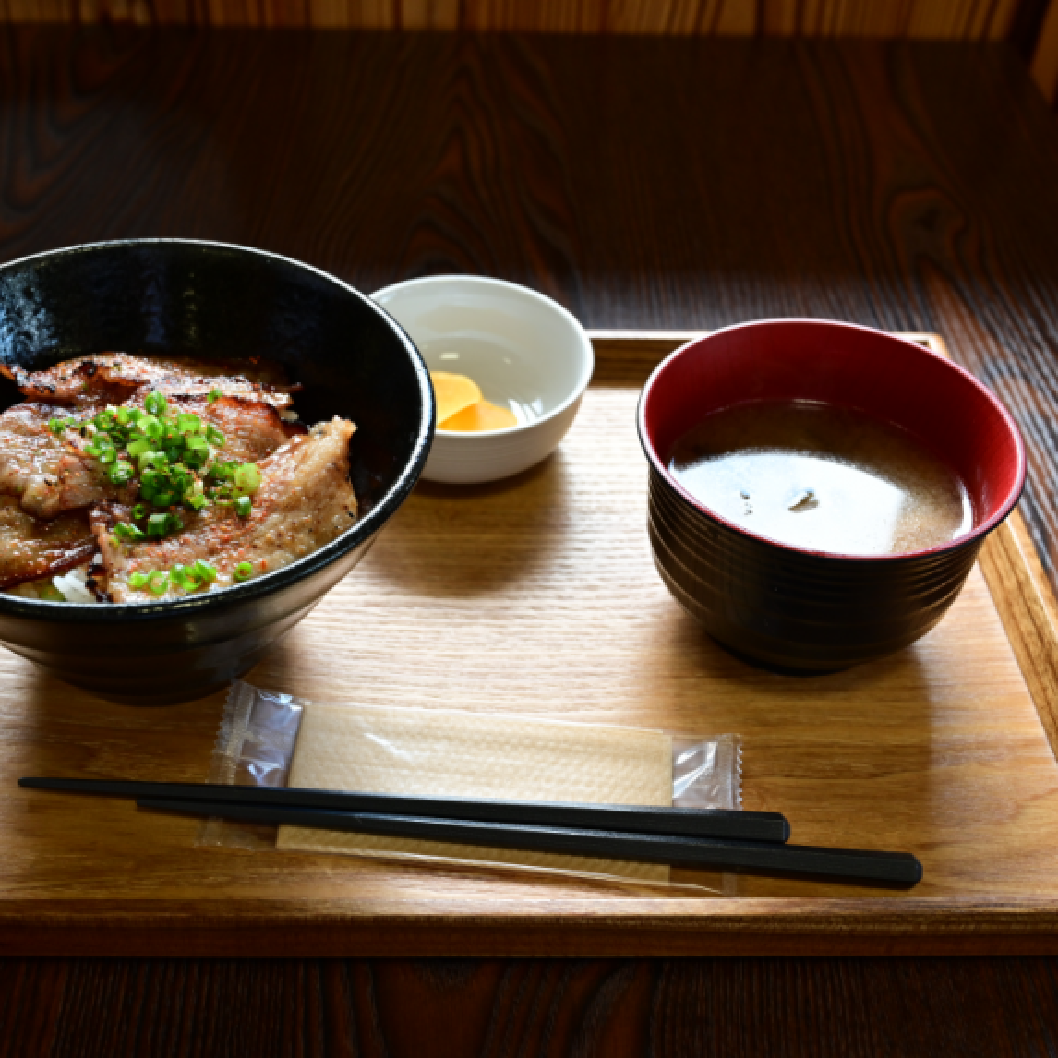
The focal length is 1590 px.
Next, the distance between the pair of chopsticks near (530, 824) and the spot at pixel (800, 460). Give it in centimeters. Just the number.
15.0
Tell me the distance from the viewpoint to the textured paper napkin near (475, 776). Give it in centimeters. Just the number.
47.4
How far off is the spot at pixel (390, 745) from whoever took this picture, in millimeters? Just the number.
480
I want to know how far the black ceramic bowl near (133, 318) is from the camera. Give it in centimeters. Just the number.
53.0
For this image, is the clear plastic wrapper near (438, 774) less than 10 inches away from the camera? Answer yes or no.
no
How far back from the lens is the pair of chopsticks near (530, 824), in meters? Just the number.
0.456
